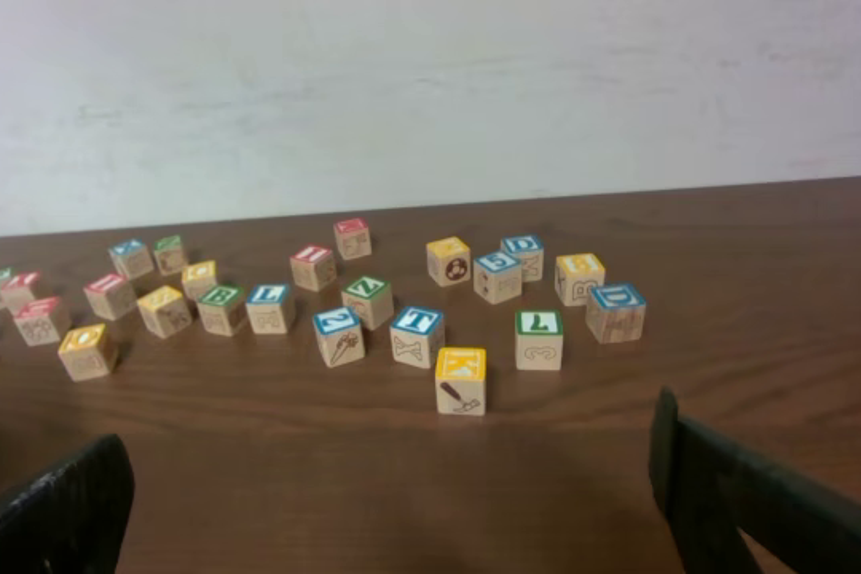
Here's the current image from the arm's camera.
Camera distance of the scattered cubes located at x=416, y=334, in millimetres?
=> Estimated at 356 millimetres.
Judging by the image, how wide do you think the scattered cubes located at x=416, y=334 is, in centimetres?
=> Best guess: 3.6 centimetres.
